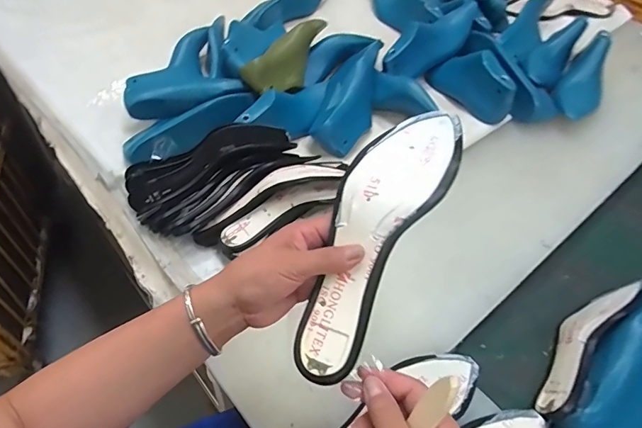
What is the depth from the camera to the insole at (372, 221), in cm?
35.9
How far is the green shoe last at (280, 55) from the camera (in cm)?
84.9
